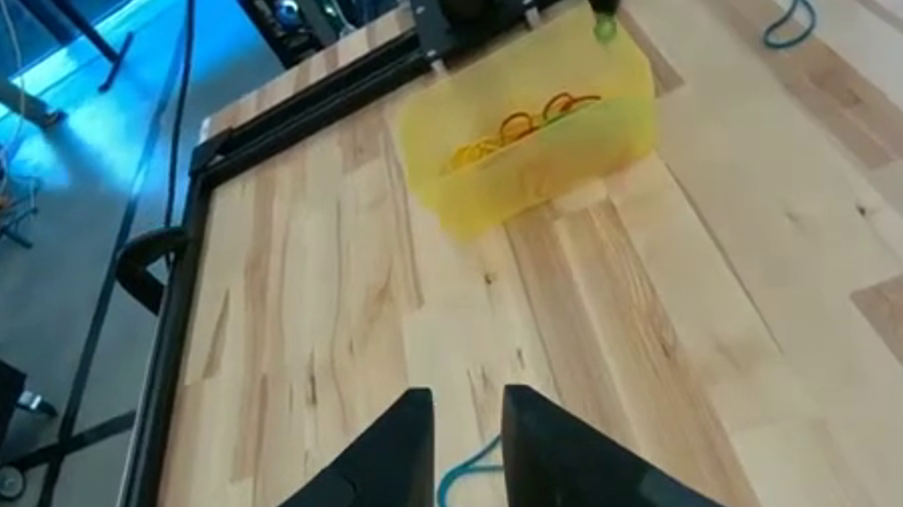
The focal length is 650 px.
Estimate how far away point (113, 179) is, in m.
3.26
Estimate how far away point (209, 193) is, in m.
0.78
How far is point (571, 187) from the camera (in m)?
0.49
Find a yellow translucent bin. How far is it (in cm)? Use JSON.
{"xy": [553, 63], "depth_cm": 54.0}
